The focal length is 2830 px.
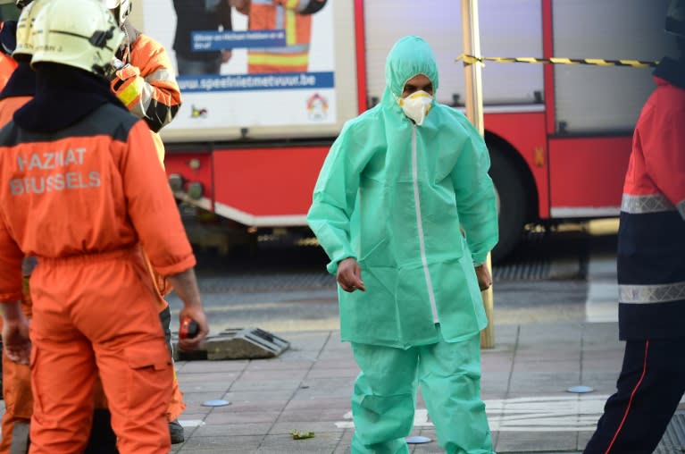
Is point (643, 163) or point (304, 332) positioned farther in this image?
point (304, 332)

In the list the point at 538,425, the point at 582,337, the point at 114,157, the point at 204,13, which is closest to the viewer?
the point at 114,157

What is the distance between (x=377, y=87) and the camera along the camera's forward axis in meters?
22.7

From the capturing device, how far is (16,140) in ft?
26.3

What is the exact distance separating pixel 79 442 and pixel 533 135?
14.4m

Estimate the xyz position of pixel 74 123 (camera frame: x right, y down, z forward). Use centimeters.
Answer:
(-75, -29, 792)

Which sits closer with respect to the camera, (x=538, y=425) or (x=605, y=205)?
(x=538, y=425)

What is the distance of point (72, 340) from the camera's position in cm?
807

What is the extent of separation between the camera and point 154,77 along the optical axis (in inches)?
452

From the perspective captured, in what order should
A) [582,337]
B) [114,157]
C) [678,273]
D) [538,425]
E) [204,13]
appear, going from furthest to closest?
[204,13]
[582,337]
[538,425]
[678,273]
[114,157]

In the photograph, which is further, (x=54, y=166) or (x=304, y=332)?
(x=304, y=332)

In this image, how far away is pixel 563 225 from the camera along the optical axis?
27.2m

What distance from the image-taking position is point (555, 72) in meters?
22.2

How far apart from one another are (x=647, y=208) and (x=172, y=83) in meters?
2.83

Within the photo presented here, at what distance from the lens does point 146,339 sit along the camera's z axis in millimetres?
7953

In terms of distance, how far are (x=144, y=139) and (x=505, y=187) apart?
1479cm

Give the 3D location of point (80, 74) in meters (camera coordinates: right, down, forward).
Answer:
(-0.74, -0.43, 8.04)

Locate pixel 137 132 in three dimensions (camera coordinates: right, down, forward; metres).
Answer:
(-0.58, -0.26, 7.93)

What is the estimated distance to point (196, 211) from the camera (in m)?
24.0

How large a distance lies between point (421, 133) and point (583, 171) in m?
12.3

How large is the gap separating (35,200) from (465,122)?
2.68 metres

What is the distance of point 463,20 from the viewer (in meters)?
15.2

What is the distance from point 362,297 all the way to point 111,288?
93.7 inches
